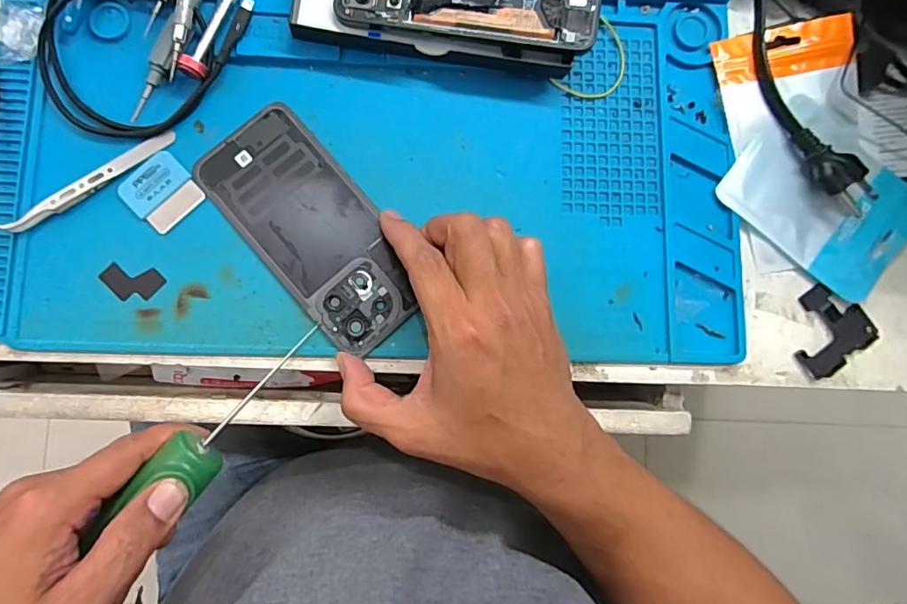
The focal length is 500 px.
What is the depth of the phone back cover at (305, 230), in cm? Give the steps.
Endpoints: (231, 133), (399, 328)
Actual size ≈ 16.1 cm
Size in pixels = √((399 - 231)² + (328 - 133)²) = 257 px
Depth = focal length × actual size / size in pixels = 500 × 16.1 / 257 = 31.3 cm
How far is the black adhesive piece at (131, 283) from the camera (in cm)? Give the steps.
Endpoints: (98, 275), (164, 285)
Actual size ≈ 4.1 cm
Size in pixels = √((164 - 98)² + (285 - 275)²) = 67 px
Depth = focal length × actual size / size in pixels = 500 × 4.1 / 67 = 30.6 cm
